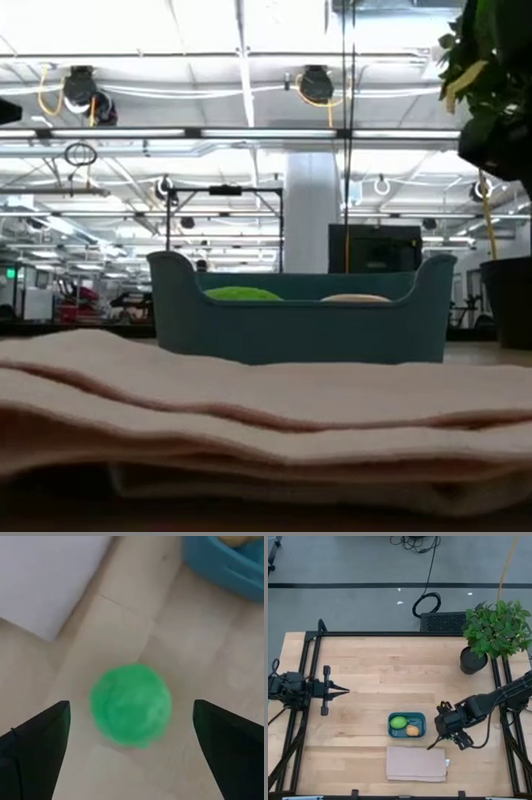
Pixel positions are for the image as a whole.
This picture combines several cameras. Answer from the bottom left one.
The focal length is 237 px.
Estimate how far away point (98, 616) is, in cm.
15.9
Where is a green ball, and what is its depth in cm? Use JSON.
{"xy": [130, 706], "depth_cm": 11.9}
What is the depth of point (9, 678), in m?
0.166
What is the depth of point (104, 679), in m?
0.132
